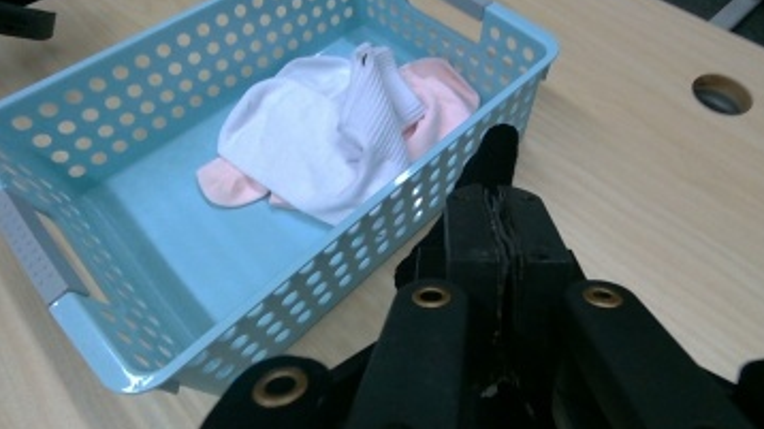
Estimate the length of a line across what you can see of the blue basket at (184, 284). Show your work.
Actual size ≈ 30.0 cm
Edges: (38, 292), (496, 2)
Size in pixels = sqrt((496 - 38)^2 + (292 - 2)^2) = 542 px
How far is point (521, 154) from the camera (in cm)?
35.3
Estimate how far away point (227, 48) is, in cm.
34.4
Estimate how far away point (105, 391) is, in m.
0.260
